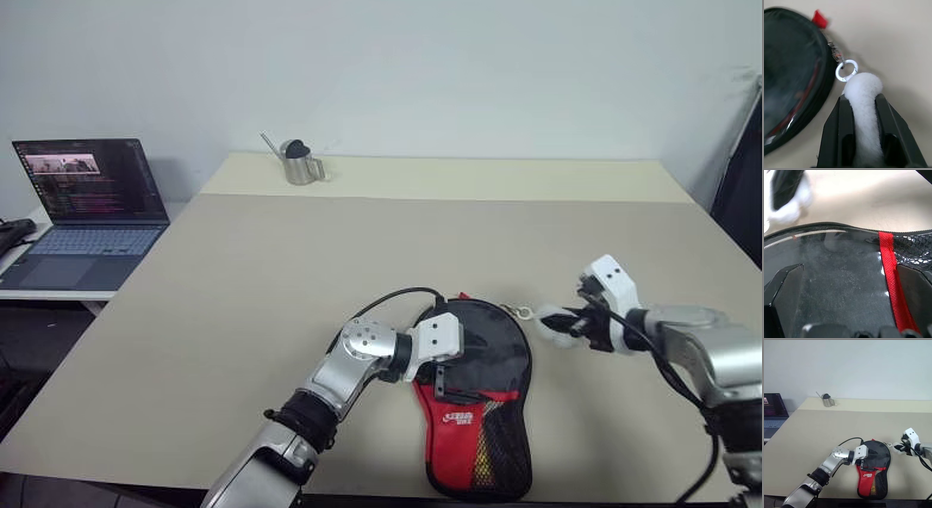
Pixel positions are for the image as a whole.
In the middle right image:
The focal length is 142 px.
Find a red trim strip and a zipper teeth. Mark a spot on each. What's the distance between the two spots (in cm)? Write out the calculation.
Red trim strip: pixel (891, 267), depth: about 10.9 cm
Zipper teeth: pixel (796, 235), depth: about 13.5 cm
Gap across the image: about 8.6 cm
Depth gap = 13.5 - 10.9 = 2.6 cm
Straight-line distance = sqrt(gap across the image^2 + depth gap^2) = sqrt(8.6^2 + 2.6^2) = 9.0 cm
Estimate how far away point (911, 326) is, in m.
0.085
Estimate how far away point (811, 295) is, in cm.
10.6
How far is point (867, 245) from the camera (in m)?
0.125
